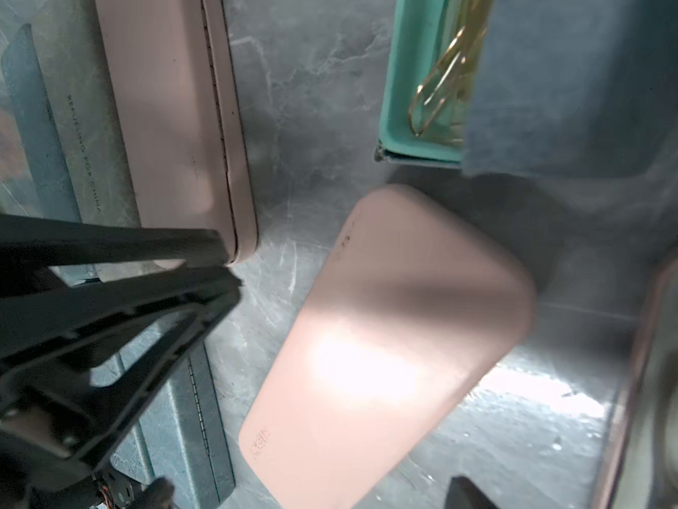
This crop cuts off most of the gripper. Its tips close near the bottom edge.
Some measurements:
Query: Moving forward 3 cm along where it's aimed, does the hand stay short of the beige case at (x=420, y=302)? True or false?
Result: True.
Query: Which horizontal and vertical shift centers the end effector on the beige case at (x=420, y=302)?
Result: 4.1 cm right; 3.6 cm up.
